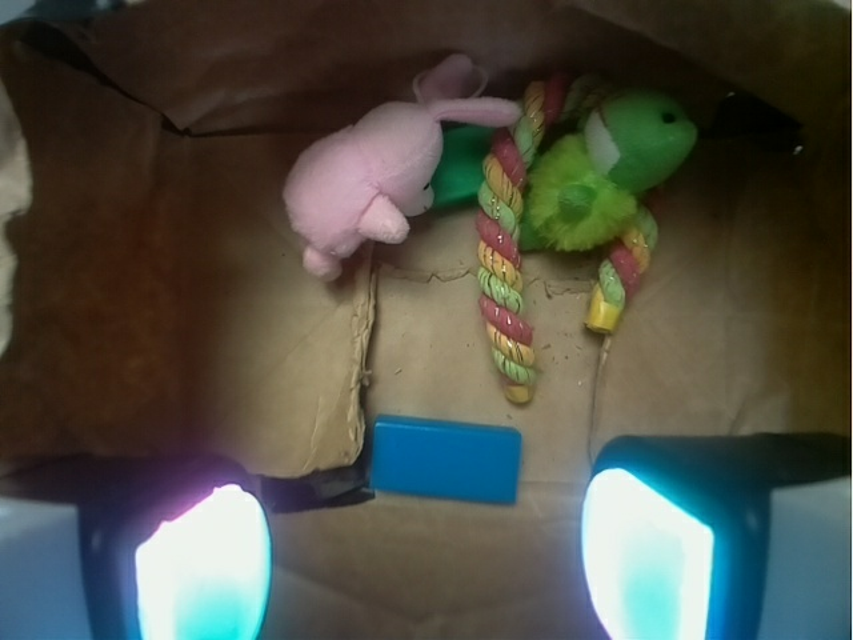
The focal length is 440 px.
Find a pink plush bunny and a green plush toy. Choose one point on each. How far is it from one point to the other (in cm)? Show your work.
Pink plush bunny: pixel (364, 180), depth ≈ 15.5 cm
Green plush toy: pixel (608, 180), depth ≈ 15.4 cm
Offset in the image plane ≈ 8.7 cm
Depth offset = 15.5 − 15.4 = 0.1 cm
Straight-line distance = √(offset in the image plane² + depth offset²) = √(8.7² + 0.1²) = 8.7 cm
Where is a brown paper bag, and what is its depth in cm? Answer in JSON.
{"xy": [201, 334], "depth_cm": 20.8}
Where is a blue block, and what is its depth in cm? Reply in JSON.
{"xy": [445, 458], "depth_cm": 18.9}
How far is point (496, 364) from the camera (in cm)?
18.3
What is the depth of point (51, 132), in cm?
13.8
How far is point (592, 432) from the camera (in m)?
0.192
